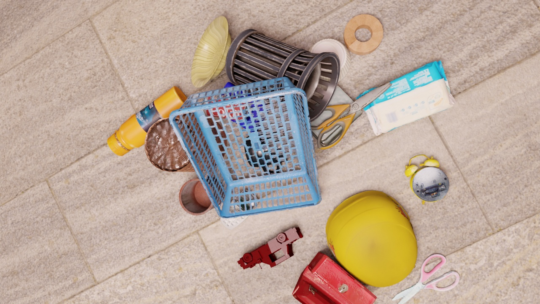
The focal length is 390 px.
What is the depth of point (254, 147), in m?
0.799
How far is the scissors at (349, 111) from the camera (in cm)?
91.5
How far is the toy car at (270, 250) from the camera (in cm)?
97.6
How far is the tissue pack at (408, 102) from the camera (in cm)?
92.7
